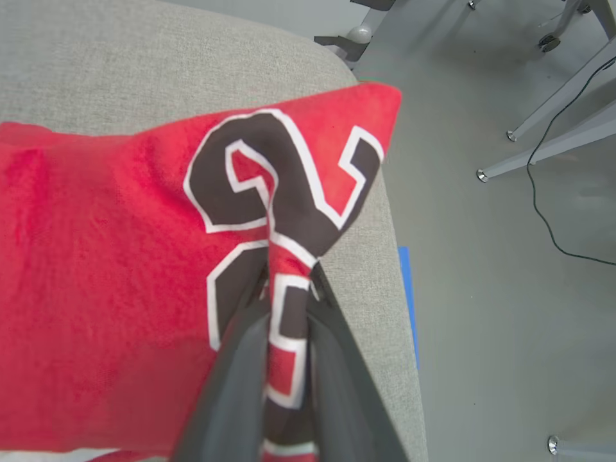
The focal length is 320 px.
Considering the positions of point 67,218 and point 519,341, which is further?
point 519,341

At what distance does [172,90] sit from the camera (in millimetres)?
223

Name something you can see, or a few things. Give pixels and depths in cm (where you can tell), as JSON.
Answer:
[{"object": "blue tape strip", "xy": [409, 296]}, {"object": "garment", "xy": [60, 282], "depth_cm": 13.0}]

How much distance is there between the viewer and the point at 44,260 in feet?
0.436

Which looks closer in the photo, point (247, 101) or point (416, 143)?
point (247, 101)

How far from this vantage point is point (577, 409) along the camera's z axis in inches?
38.21

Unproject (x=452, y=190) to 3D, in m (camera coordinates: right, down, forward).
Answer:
(0.464, -0.132, 1.065)

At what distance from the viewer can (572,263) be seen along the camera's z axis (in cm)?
119.4

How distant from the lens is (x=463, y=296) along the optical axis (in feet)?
3.115

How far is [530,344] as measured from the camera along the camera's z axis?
101.0 centimetres

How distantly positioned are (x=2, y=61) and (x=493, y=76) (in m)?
1.603

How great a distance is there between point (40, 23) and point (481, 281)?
3.633 ft

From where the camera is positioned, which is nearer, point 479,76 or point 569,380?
point 569,380

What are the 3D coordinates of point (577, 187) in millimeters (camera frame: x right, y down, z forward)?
(1030, -169, 1277)

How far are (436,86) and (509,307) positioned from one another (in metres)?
0.798

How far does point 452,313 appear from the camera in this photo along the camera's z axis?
912 mm

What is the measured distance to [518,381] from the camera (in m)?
0.938

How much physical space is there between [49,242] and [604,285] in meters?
1.567
